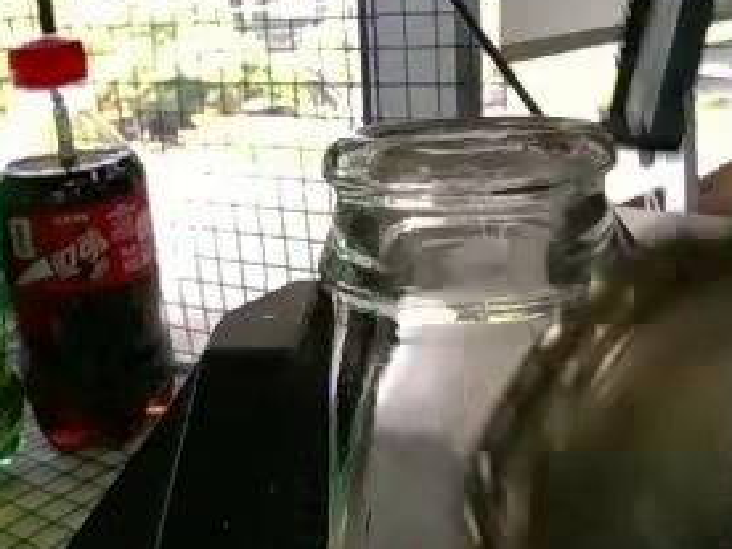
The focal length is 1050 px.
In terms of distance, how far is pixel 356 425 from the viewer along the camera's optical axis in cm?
8.8

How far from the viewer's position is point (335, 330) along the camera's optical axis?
0.295 feet

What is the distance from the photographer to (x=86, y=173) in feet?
1.326

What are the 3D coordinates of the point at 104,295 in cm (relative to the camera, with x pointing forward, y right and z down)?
(41.3, -10.2, 0.8)

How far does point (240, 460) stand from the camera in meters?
0.071

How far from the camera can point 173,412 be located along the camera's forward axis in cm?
7.9

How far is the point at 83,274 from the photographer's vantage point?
16.03 inches

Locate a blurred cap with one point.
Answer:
(645, 436)

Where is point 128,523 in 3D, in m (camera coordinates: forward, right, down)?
(0.068, -0.015, 0.016)

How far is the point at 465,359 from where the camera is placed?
0.085 meters

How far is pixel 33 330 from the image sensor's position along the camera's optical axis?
408 mm
